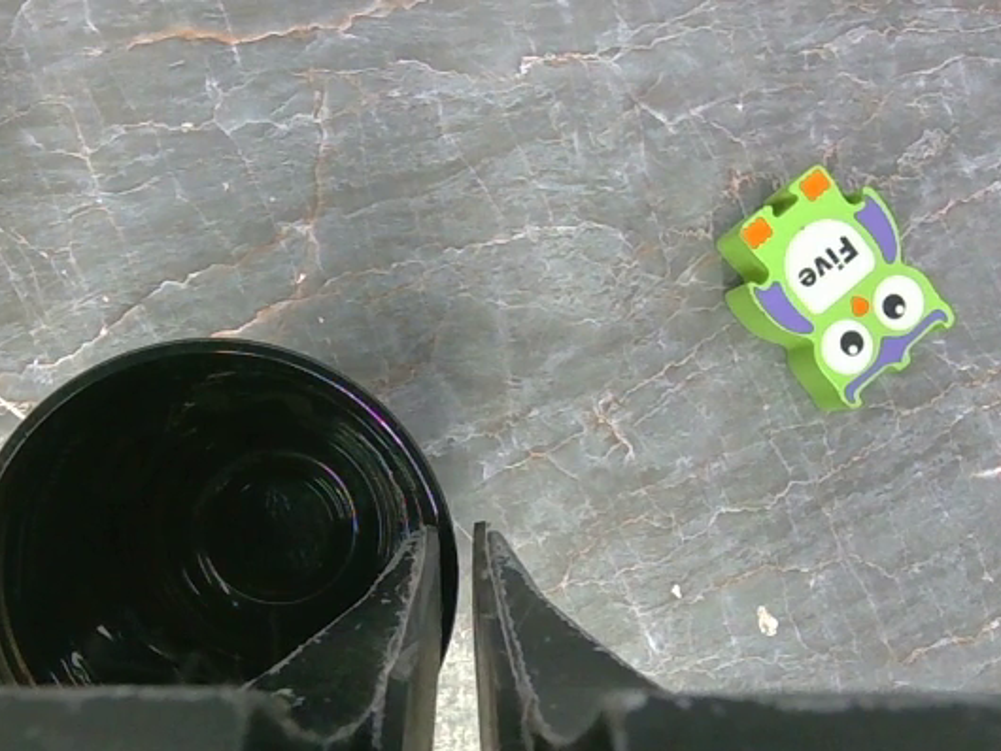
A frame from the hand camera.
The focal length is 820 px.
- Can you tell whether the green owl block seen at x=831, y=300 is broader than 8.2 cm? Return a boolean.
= false
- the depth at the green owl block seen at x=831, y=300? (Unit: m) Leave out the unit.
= 0.259
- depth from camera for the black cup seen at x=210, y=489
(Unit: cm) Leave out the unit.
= 21.1
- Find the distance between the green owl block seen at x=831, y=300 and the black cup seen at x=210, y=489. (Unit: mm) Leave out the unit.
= 198
